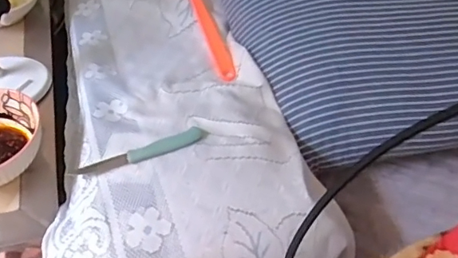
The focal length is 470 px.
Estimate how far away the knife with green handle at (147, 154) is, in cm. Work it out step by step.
Edge pixels: (75, 175), (204, 129)
Actual span ≈ 14.1 cm
Span in pixels = √((204 - 75)² + (175 - 129)²) = 137 px
Distance = focal length · actual span / span in pixels = 470 · 14.1 / 137 = 48.4 cm
